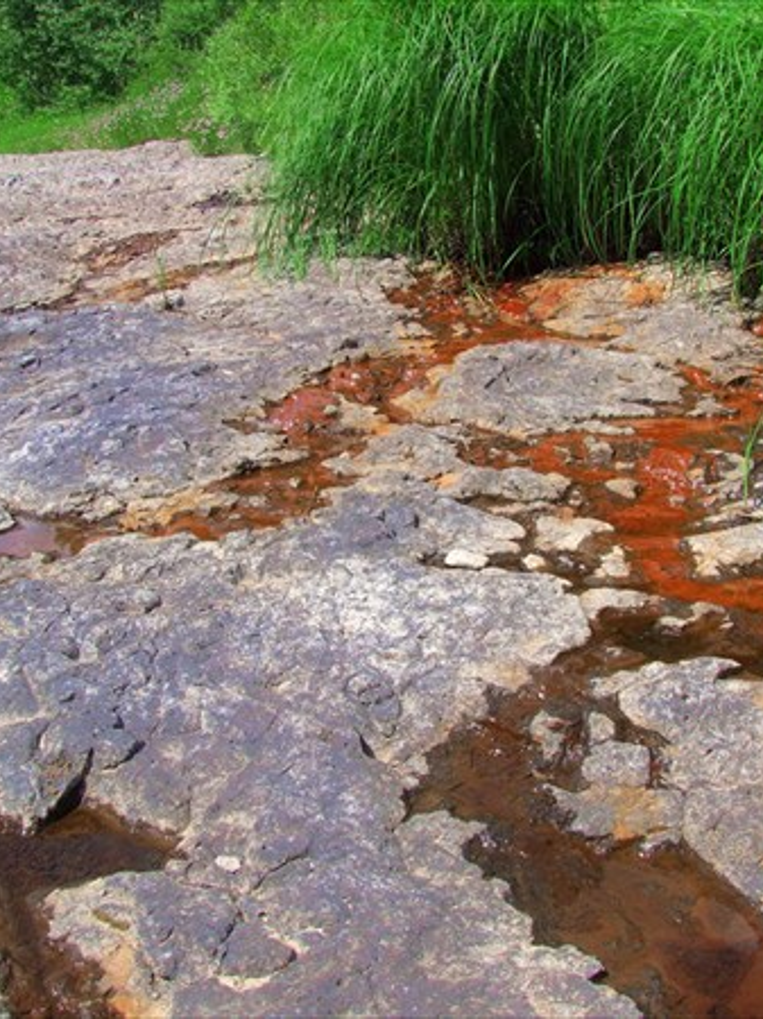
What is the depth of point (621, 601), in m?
2.232
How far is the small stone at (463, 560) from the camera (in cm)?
238.3
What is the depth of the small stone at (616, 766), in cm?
183.8
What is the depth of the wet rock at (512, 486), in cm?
267.8
